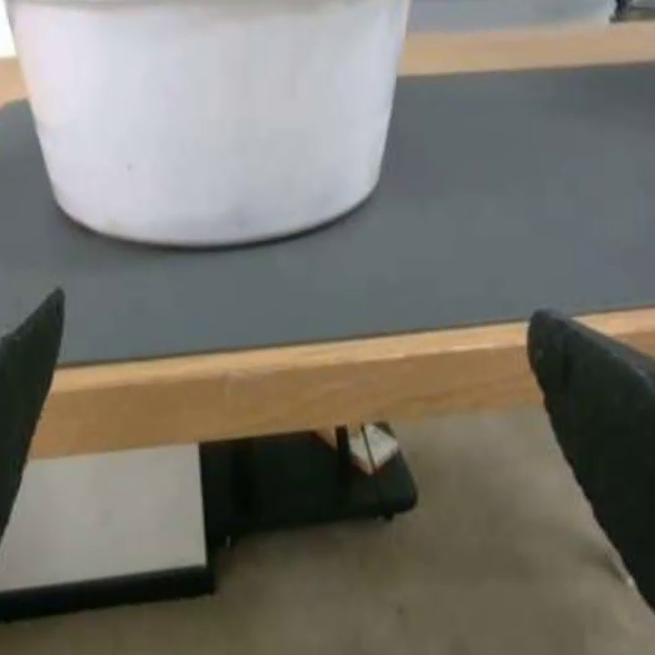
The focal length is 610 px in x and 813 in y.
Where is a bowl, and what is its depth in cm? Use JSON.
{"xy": [211, 106], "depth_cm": 26.1}
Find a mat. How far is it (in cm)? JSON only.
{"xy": [584, 189], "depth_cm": 34.8}
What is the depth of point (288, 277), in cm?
27.8
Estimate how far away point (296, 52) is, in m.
0.260
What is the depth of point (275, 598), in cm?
113.5
